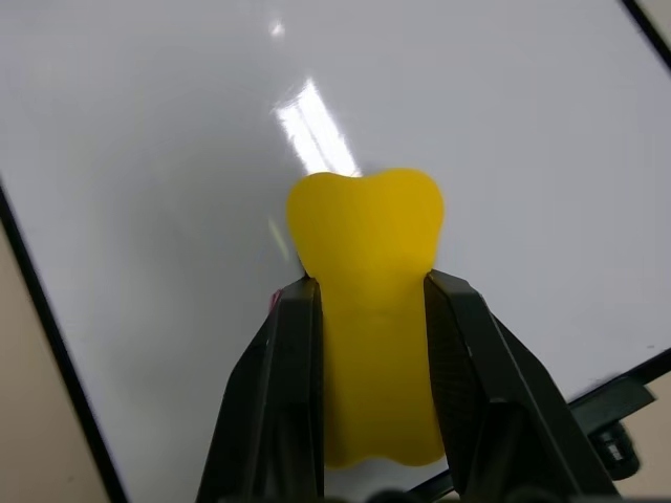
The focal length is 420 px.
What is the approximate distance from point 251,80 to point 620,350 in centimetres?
12.6

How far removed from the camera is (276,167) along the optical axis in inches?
4.72

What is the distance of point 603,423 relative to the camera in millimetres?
108

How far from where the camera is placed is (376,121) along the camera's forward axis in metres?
0.121

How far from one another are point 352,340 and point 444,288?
0.024 meters

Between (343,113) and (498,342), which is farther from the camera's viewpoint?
(343,113)

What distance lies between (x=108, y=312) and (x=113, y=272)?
0.011 meters

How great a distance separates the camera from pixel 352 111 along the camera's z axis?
0.121 m

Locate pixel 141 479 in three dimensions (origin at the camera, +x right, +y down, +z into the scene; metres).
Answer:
(-0.049, 0.060, 0.107)

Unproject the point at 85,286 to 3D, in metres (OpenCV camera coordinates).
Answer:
(-0.067, 0.010, 0.113)

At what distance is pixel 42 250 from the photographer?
11.5 cm

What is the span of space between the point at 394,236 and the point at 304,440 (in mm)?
50

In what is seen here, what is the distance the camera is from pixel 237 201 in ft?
0.387

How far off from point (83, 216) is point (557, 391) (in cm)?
12.2

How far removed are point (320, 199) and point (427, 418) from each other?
0.054 metres

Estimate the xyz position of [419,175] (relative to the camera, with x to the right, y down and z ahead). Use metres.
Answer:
(0.021, -0.018, 0.097)

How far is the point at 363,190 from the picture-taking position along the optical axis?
0.096 m

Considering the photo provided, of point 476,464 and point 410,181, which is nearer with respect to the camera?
point 476,464

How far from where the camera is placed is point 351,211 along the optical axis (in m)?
0.096

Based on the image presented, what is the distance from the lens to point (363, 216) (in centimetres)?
9.6

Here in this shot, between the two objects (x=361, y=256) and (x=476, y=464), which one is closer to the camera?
(x=476, y=464)
